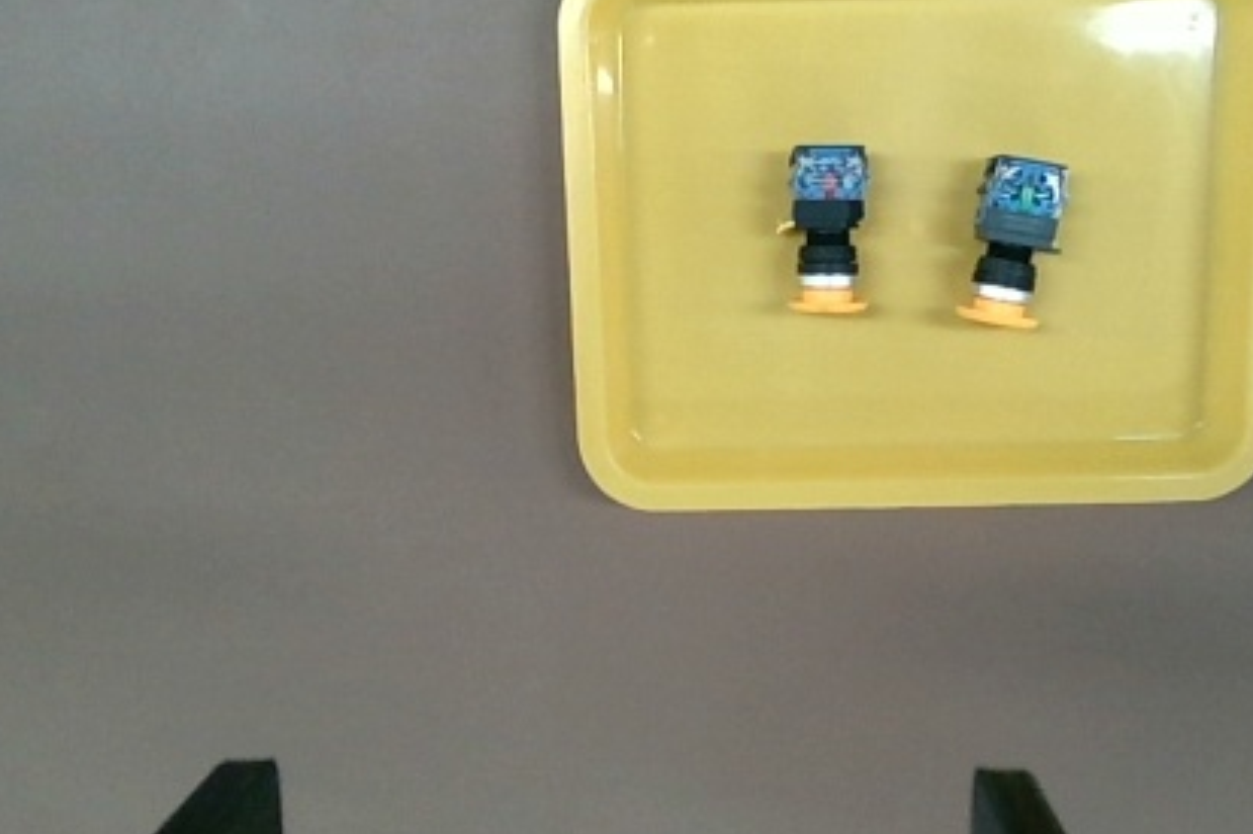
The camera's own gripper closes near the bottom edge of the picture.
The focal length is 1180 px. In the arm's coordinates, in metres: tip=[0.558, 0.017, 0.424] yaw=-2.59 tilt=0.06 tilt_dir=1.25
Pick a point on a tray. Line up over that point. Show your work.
Tray: at (617, 244)
Going straight down, the gripper lands at: (720, 359)
Gap right in the image ≈ -0.049 m
Gap up in the image ≈ 0.058 m
Image right, in the arm's axes = (cos(yaw), sin(yaw)) = (cos(-2.59), sin(-2.59)) = (-0.852, -0.524)
Image up, in the arm's axes = (-sin(yaw), cos(yaw)) = (0.524, -0.852)
Move = gap right × image right + gap up × image up = -0.049 × (-0.852, -0.524) + 0.058 × (0.524, -0.852) = (0.072, -0.024) m
New position = tip + move = (0.558, 0.017) + (0.072, -0.024) = (0.630, -0.007) m
Distance to move = √(0.072² + (-0.024)²) = 0.076 m
Lined up before moving (within 0.02 m)? 0.076 ≥ 0.02, so no
